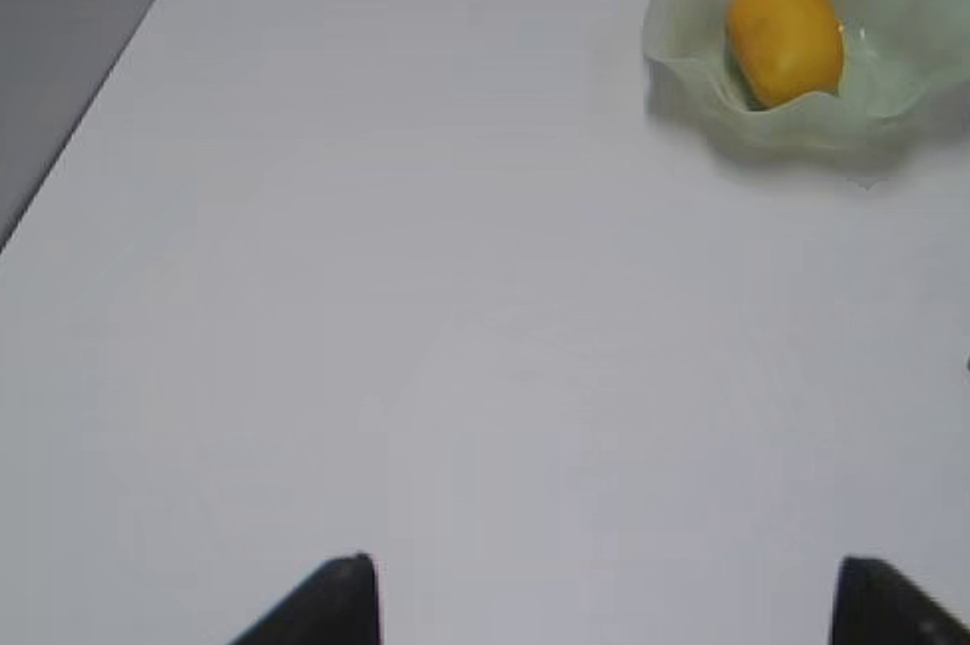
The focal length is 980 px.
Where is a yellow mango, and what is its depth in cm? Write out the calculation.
Pixel: (781, 16)
Opposite edges: (732, 45), (836, 21)
Size in pixels = sqrt((836 - 732)^2 + (45 - 21)^2) = 107 px
True size: about 6.2 cm
Depth = focal length * true size / size in pixels = 980 * 6.2 / 107 = 56.8 cm
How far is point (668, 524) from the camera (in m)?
0.401
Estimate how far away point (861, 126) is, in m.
0.543
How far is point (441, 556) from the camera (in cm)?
39.1
